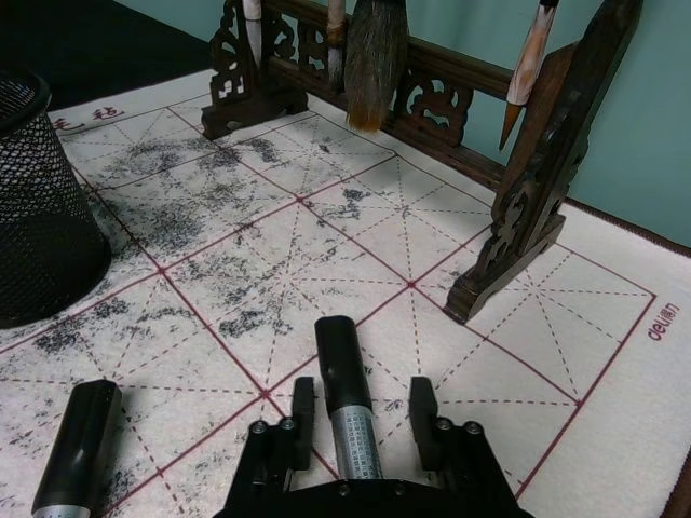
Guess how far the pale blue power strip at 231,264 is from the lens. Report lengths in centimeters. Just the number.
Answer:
Not in frame.
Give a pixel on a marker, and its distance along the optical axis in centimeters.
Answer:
343,362, 18.4 cm
